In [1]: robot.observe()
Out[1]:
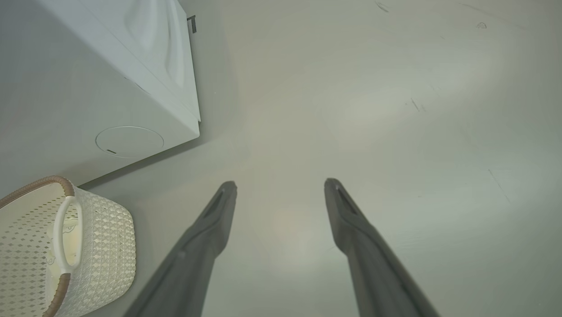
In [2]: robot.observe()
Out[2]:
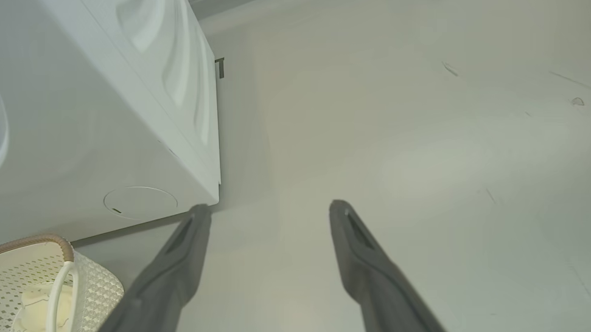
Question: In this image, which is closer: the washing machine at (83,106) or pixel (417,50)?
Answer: the washing machine at (83,106)

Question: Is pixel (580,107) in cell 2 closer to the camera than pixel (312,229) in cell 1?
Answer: no

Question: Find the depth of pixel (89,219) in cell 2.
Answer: 18.3in

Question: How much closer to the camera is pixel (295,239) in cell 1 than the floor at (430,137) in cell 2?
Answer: 5.7in

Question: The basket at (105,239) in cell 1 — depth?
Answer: 13.9in

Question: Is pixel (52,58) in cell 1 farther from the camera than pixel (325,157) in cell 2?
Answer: no

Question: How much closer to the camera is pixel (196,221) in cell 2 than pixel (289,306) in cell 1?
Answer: 9.5in

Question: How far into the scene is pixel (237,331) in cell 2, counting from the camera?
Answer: 16.1in

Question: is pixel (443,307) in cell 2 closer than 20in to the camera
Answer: yes

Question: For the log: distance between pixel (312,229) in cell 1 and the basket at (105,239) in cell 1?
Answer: 13.2in

